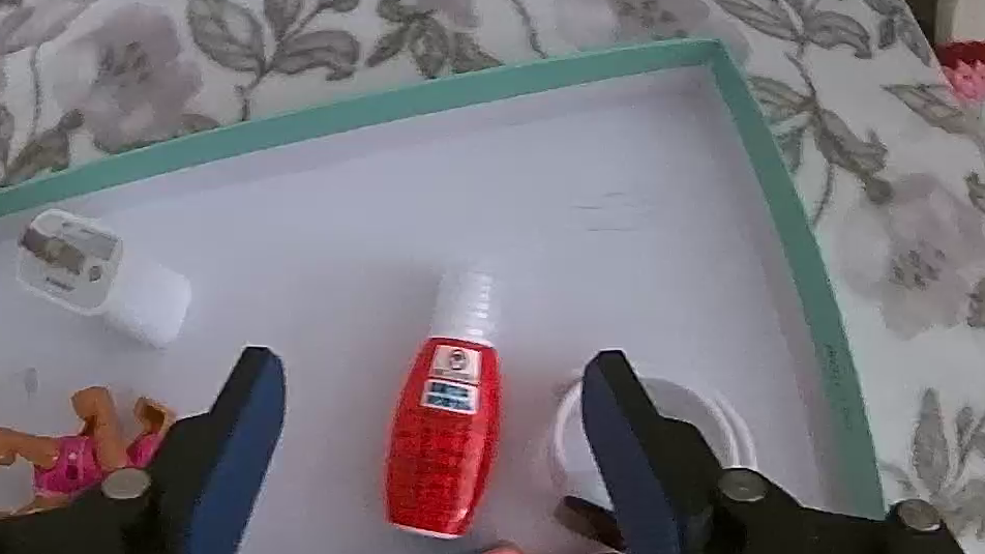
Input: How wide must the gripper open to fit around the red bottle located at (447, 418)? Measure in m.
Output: 0.026 meters.
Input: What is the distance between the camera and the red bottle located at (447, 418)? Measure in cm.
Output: 15.6 centimeters.
